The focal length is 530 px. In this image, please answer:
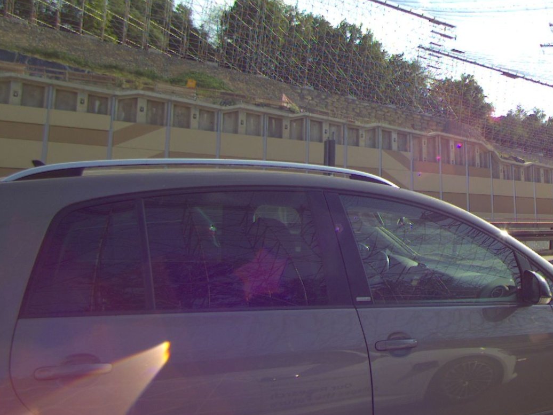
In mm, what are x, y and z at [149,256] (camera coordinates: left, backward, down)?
(568, -2581, 215)

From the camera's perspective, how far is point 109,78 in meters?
54.3

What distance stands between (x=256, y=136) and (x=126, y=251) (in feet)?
181

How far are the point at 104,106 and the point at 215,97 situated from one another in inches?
428

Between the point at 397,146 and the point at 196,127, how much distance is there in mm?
25177

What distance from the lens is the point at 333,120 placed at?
2444 inches

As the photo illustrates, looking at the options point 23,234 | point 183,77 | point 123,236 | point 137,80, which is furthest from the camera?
point 183,77

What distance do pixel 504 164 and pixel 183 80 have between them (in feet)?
152

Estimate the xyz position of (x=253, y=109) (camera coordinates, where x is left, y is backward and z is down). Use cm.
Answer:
(220, -5789, -1020)

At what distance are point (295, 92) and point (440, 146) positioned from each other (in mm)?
23372

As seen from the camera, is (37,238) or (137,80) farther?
(137,80)

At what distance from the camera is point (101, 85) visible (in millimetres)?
51469

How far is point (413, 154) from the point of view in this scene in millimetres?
66731

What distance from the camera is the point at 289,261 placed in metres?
3.43

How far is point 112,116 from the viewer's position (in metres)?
51.8

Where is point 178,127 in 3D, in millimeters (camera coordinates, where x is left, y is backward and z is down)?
(9315, -54105, -7526)

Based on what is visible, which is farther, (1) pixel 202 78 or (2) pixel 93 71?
(1) pixel 202 78

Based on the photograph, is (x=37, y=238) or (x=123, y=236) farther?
(x=123, y=236)

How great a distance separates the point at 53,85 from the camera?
51.0 meters

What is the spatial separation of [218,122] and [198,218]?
2161 inches

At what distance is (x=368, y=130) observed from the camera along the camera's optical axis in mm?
64061

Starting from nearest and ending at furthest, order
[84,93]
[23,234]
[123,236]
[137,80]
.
[23,234] → [123,236] → [84,93] → [137,80]

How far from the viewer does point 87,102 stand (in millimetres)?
51911
